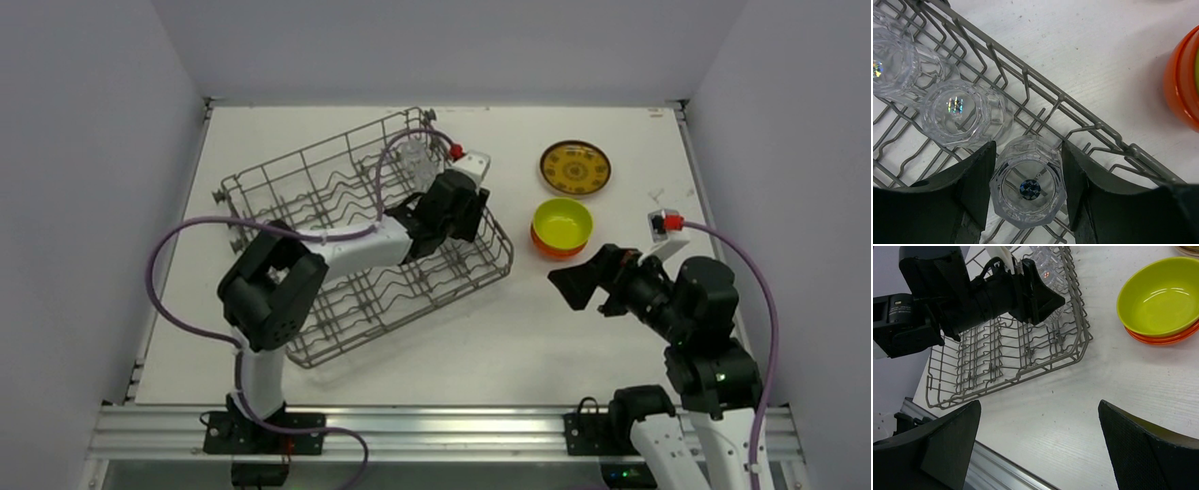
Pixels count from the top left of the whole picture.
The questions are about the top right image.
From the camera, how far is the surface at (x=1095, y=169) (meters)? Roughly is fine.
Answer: Approx. 0.09m.
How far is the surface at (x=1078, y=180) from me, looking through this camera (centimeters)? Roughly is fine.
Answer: Approx. 9cm.
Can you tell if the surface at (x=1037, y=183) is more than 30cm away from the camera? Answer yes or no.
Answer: No.
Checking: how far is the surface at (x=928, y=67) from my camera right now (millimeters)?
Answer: Approx. 157mm.
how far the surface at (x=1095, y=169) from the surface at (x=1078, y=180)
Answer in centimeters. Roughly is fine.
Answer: Approx. 1cm.
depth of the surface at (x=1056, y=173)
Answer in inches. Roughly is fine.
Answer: Approx. 5in.
